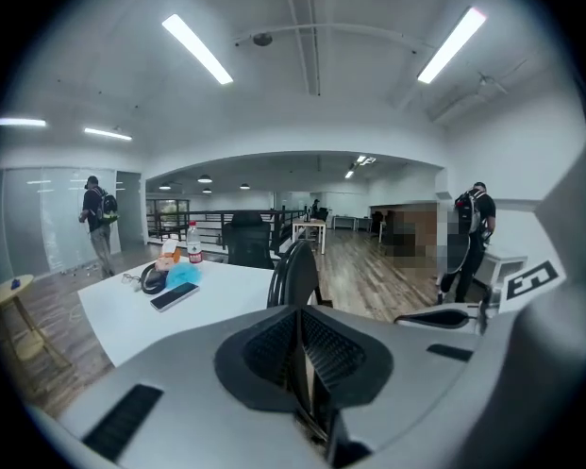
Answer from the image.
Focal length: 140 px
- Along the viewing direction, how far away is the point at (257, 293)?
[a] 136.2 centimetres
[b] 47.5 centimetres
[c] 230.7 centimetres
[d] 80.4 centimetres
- b
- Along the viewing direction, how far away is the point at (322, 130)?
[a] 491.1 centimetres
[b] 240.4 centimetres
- b
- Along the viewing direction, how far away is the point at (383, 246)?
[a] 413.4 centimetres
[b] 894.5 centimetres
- a
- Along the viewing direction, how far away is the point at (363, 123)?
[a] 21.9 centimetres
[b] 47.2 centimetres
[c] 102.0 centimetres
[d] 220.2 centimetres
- d
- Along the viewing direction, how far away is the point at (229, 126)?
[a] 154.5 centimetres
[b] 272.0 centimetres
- b
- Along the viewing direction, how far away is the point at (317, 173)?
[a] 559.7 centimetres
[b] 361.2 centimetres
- a
